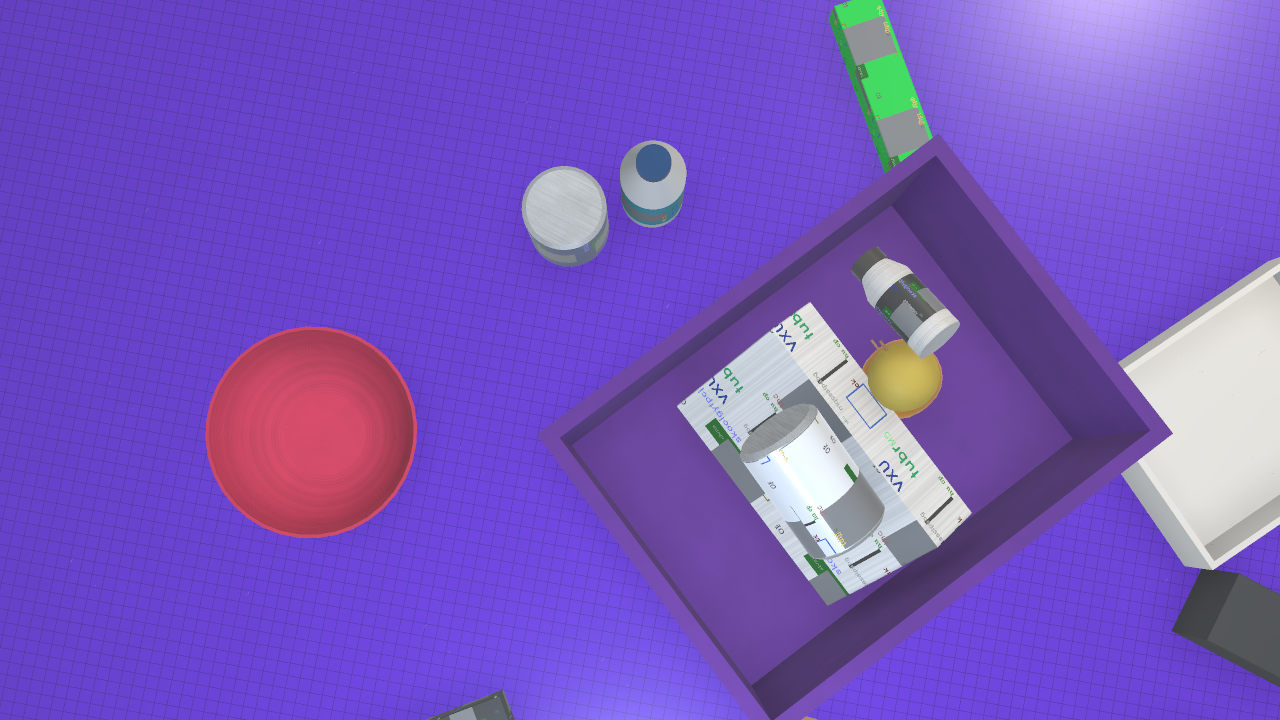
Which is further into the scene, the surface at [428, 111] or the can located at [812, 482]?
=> My answer is the surface at [428, 111].
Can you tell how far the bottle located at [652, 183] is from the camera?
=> It's roughly 1.31 metres from the lens.
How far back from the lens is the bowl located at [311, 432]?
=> The depth is 1.42 metres.
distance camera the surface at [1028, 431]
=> Looks like 1.42 metres.
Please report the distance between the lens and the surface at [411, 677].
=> Roughly 1.41 metres from the viewpoint.
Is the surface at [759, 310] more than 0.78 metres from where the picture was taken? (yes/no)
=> Yes.
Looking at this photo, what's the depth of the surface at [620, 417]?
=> That's 1.43 metres.
